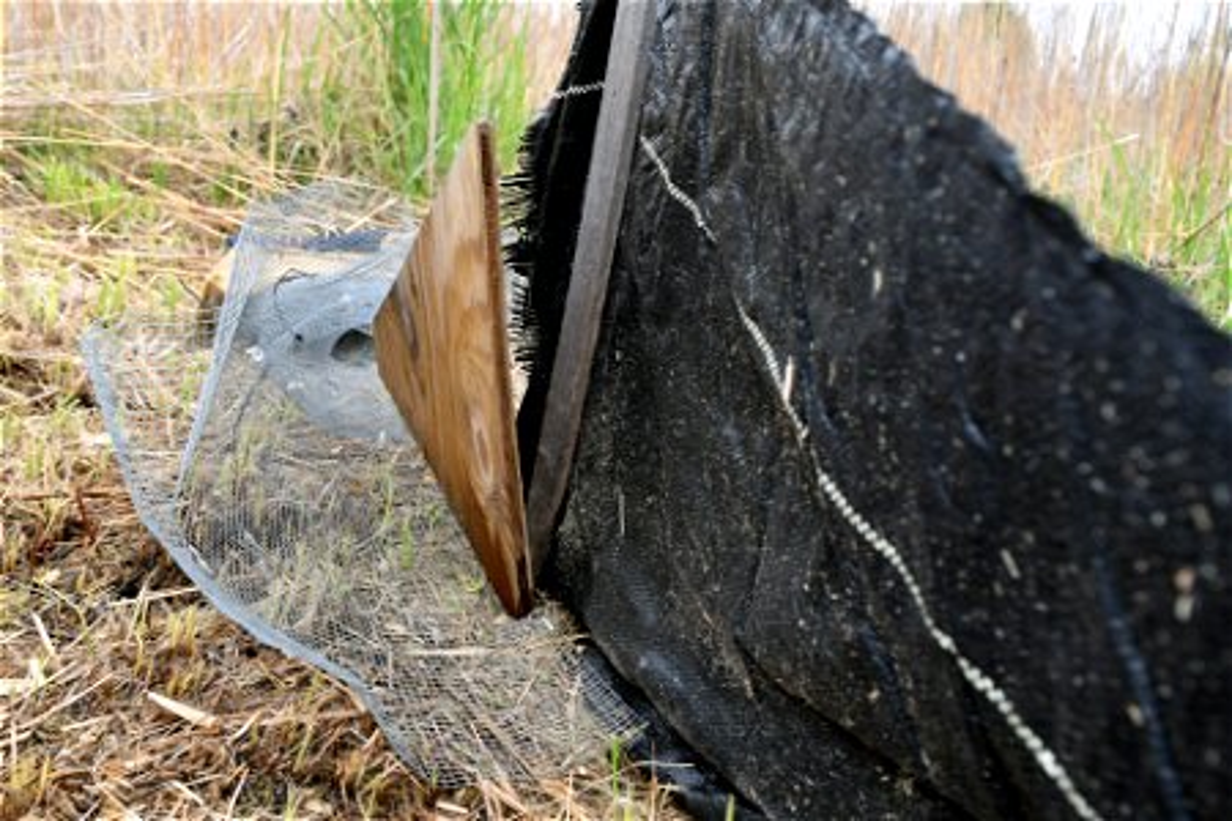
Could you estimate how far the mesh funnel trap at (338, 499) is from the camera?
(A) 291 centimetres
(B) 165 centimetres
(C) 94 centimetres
B
